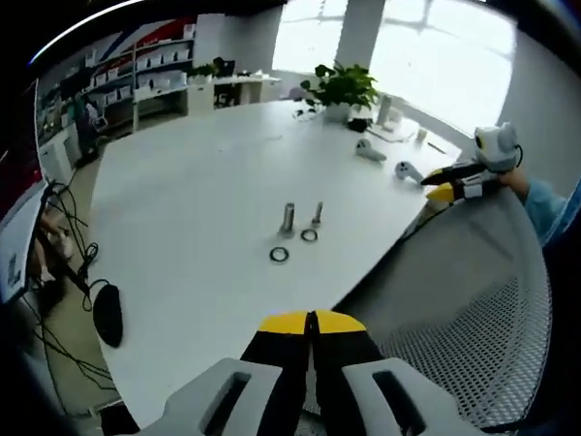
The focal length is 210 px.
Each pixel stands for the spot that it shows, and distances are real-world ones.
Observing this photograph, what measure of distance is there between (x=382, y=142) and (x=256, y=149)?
24.93 inches

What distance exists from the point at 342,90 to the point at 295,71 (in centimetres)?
316.8

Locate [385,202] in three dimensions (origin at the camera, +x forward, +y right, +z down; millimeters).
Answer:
(519, 260, -45)

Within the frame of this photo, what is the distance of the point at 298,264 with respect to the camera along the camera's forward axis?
35.5 centimetres

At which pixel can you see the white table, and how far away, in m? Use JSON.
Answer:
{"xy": [198, 197], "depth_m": 0.464}

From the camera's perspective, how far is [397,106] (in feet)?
6.648

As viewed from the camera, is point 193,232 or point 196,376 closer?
point 196,376

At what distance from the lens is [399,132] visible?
1122 mm

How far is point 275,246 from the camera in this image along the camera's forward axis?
381mm

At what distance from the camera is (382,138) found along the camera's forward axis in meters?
0.961

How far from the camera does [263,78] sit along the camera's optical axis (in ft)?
9.465

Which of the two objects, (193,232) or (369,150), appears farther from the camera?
(369,150)

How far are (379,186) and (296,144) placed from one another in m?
0.339

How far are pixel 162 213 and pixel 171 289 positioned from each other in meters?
0.201

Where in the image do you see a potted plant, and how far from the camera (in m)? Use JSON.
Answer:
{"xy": [343, 85], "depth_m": 0.883}

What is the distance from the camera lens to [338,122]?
1.048 m

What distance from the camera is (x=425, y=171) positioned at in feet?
2.401

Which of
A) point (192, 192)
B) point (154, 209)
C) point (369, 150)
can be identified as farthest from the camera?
point (369, 150)

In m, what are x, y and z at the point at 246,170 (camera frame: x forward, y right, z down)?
(0.568, -0.127, -0.136)
